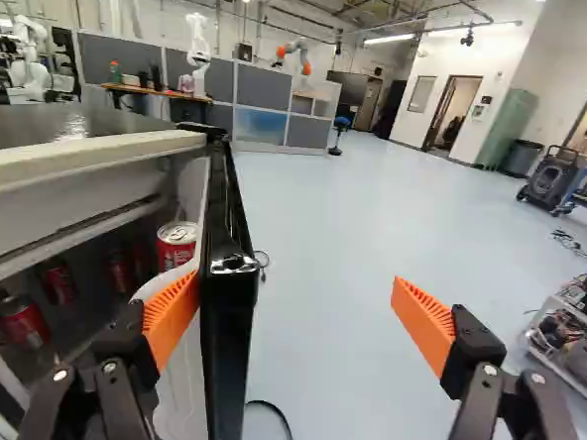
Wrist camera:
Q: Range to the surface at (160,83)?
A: approximately 270 centimeters
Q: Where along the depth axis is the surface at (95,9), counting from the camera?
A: approximately 582 centimeters
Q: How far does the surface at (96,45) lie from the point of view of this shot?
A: approximately 251 centimeters
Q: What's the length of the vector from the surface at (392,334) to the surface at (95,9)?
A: approximately 910 centimeters
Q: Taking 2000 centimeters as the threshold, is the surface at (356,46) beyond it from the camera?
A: no
